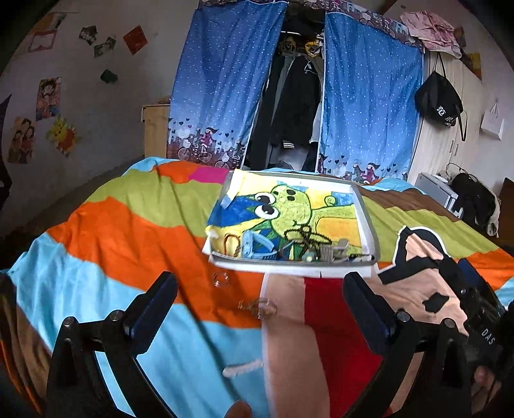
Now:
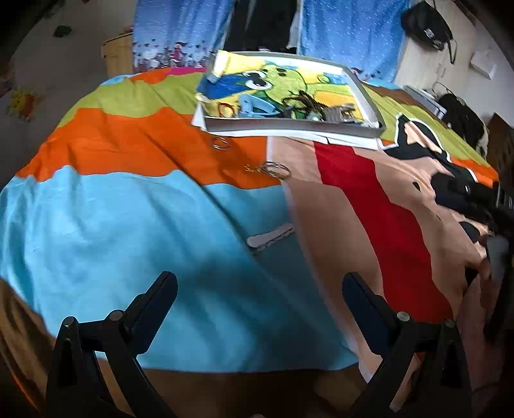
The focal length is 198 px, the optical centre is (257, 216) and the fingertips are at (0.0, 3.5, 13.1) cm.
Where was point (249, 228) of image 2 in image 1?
[228, 360]
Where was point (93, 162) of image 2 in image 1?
[118, 268]
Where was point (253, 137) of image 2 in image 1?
[253, 272]
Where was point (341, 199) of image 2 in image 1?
[311, 342]
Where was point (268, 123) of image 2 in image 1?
[265, 265]
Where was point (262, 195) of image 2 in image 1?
[244, 333]
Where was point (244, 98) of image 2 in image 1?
[246, 237]
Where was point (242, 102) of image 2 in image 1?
[244, 242]
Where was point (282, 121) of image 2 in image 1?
[276, 264]
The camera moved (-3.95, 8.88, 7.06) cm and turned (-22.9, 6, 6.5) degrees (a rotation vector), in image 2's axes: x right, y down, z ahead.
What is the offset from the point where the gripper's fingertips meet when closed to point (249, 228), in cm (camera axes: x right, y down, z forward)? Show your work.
Same point in image 1: (228, 360)
Lens distortion: too large to triangulate
Estimated depth ≈ 19.3 cm
Right of the camera = (x − centre x) × depth / focal length = (249 − 257) × 19.3 / 198 = -0.8 cm
Down from the camera = (y − centre y) × depth / focal length = (228 − 216) × 19.3 / 198 = 1.2 cm
Offset = (right, down, depth) − fingertips = (-0.8, 1.2, 19.3) − (0.0, 3.5, 13.1) = (-0.8, -2.3, 6.2) cm
Between the fingers? no
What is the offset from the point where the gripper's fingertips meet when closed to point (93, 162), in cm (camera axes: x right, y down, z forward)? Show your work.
Same point in image 1: (118, 268)
Lens distortion: too large to triangulate
Estimated depth ≈ 20.0 cm
Right of the camera ≈ -23.3 cm
Down from the camera ≈ -7.7 cm
Offset = (right, down, depth) − fingertips = (-23.3, -7.7, 20.0) − (0.0, 3.5, 13.1) = (-23.3, -11.2, 6.9) cm
Between the fingers? no
